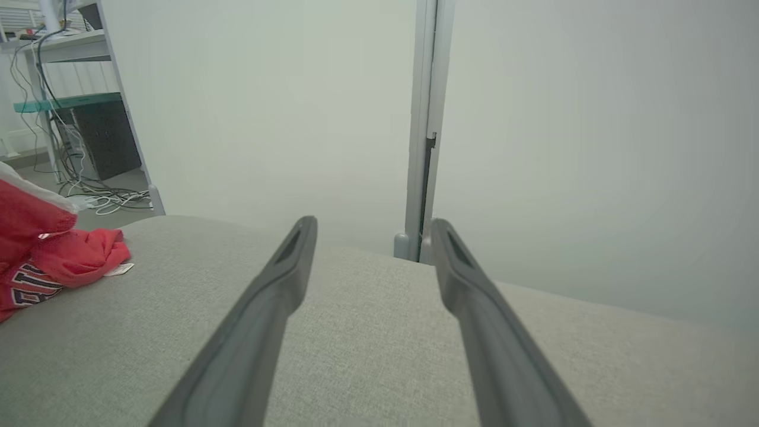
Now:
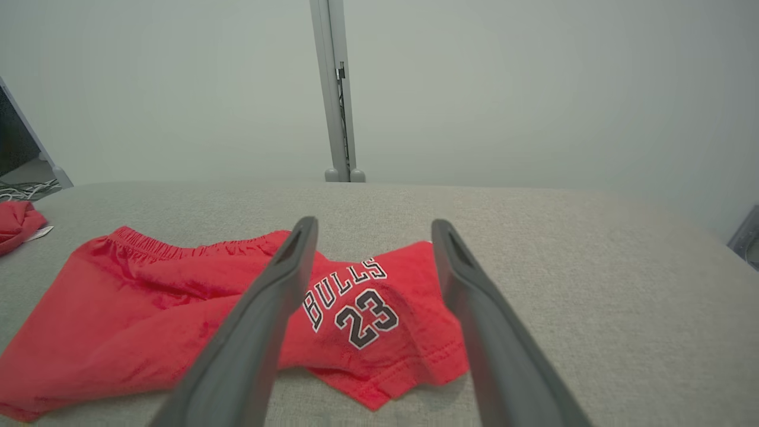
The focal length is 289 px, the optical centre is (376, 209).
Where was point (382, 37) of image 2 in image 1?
[482, 114]
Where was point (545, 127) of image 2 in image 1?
[661, 231]
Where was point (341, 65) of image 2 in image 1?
[434, 135]
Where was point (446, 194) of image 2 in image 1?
[550, 310]
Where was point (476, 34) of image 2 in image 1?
[590, 122]
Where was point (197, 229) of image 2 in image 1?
hidden
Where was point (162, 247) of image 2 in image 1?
hidden
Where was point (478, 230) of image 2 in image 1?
[602, 382]
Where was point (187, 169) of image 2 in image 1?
[263, 208]
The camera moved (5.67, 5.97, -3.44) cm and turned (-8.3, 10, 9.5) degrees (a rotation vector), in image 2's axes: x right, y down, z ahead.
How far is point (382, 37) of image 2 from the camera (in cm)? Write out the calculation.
Same point in image 1: (482, 114)
Lens distortion: small
With the camera's turn undone = (482, 114) rotated by (8.3, -10, -9.5) degrees = (412, 58)
Parallax in x = 412 - 382 = 30 px
Pixels from centre = 412 - 376 = 36 px
Depth = (focal length * move right - pixels from centre * move ahead) / parallax = (289 * 5.67 - 36 * (-3.44)) / 30 = (1638.63 - (-123.84)) / 30 = 1762.47 / 30 = 58.7 cm
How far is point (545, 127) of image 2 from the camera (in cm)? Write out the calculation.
Same point in image 1: (661, 231)
Lens distortion: too large to triangulate
Estimated depth ~ 62.2 cm
